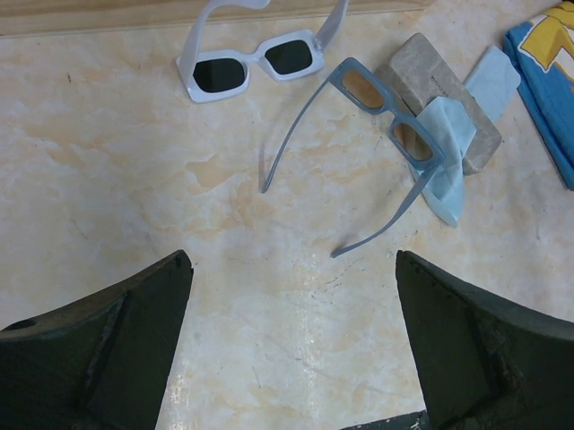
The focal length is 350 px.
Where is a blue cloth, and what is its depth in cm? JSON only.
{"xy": [539, 45], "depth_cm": 46.2}
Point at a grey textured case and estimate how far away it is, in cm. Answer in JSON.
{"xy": [417, 72], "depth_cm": 36.8}
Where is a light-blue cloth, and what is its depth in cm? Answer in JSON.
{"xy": [445, 118], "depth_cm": 36.4}
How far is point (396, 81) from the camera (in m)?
0.364
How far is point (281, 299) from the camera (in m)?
0.324
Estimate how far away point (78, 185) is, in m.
0.277
